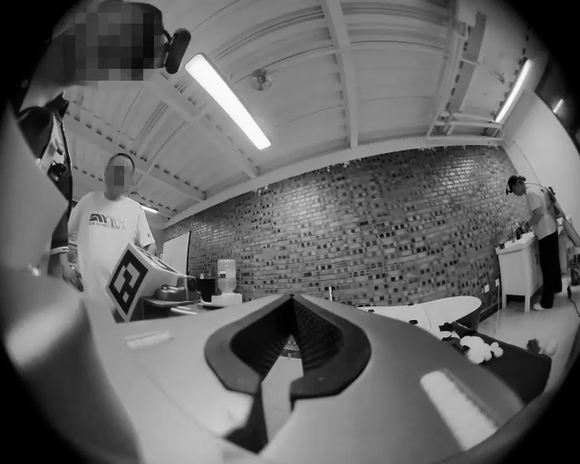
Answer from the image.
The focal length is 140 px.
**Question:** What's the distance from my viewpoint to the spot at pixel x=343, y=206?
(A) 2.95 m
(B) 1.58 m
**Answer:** (B) 1.58 m

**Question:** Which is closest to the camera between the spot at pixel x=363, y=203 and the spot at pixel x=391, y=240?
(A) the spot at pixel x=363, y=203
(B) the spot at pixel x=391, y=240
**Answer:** (B) the spot at pixel x=391, y=240

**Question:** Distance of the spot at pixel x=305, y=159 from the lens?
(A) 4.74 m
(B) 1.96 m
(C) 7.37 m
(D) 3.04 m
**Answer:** (B) 1.96 m

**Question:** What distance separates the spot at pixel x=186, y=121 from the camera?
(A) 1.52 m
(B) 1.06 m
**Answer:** (B) 1.06 m

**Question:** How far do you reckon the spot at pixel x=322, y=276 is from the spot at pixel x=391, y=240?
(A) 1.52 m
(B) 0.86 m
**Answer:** (B) 0.86 m

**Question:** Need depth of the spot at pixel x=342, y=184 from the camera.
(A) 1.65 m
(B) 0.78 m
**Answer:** (A) 1.65 m

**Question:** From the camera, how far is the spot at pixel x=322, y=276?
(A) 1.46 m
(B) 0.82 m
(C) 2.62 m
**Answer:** (A) 1.46 m

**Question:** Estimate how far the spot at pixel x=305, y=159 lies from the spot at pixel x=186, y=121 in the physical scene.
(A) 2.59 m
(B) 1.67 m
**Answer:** (B) 1.67 m

